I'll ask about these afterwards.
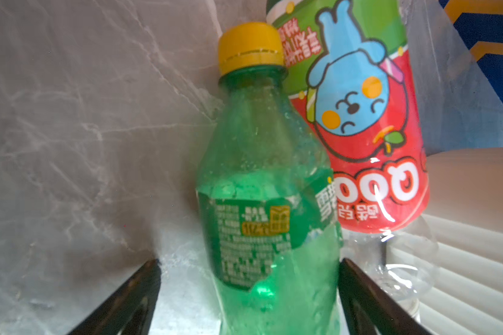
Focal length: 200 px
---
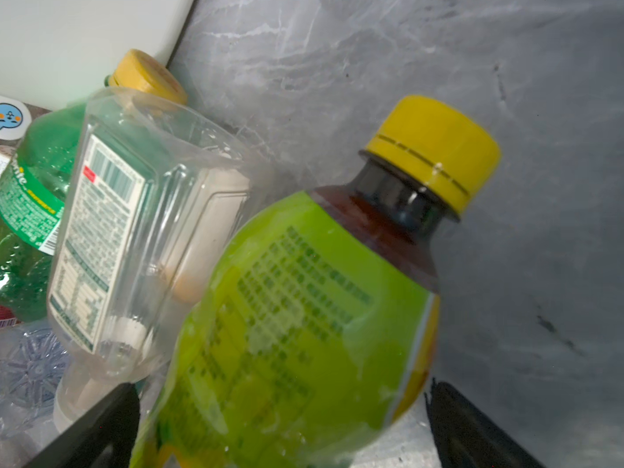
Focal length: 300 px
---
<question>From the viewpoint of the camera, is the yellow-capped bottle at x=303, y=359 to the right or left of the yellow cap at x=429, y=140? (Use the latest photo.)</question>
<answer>Left.</answer>
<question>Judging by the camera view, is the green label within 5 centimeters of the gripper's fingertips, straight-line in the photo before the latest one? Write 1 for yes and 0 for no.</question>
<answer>1</answer>
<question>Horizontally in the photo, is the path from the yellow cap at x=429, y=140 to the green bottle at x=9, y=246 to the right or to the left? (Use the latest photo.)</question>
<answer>Left.</answer>
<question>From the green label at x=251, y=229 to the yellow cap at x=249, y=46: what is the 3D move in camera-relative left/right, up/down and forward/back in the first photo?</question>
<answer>0.1 centimeters to the left, 6.6 centimeters up, 1.0 centimeters forward.</answer>
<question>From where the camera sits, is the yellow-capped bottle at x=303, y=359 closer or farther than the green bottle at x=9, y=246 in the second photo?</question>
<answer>Closer.</answer>
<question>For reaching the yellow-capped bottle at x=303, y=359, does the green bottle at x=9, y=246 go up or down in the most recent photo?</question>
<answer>Down.</answer>
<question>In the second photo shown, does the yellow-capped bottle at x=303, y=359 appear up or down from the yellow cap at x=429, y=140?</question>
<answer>Down.</answer>
